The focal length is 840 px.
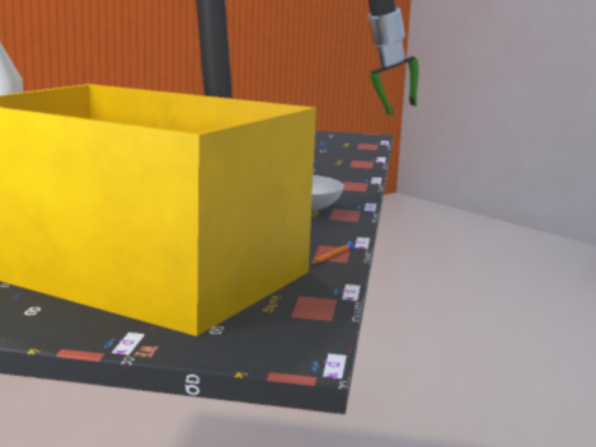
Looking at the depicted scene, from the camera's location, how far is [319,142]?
2069mm

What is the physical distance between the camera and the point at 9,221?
1.007 metres

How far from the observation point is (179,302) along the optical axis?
0.905 meters

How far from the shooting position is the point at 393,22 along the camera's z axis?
170.4 cm

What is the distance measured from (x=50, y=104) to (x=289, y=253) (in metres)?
0.406

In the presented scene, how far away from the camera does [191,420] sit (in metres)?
2.536

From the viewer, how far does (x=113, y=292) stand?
0.949 m

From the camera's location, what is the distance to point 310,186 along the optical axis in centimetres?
108.9

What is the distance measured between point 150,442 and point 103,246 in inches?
62.86

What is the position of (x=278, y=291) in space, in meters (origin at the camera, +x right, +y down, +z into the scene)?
(-0.024, 0.085, 1.049)

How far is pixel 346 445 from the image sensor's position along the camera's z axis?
245.4 centimetres

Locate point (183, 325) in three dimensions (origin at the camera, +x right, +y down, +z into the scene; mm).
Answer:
(-125, 112, 910)

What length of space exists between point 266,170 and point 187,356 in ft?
0.807

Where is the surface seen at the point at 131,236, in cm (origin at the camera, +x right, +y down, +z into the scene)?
(-18.4, 1.5, 91.7)

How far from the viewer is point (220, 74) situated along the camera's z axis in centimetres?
147.9
